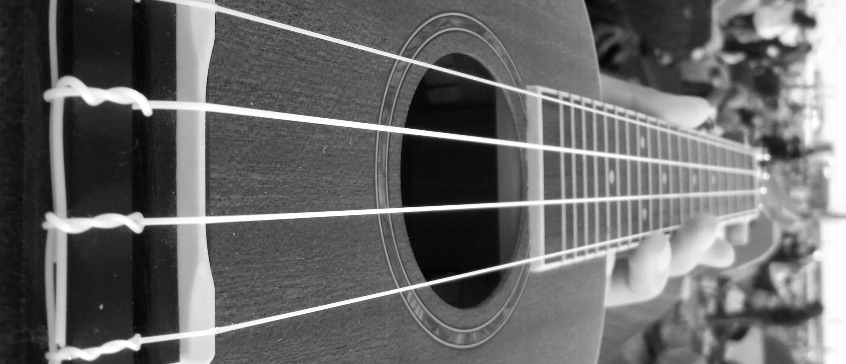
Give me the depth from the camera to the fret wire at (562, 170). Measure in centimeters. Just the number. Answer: 22.5
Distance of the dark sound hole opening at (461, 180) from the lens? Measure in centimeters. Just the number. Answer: 19.8
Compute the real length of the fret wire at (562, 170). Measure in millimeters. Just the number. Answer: 43
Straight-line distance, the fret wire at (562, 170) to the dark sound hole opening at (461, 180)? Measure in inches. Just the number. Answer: 1.6
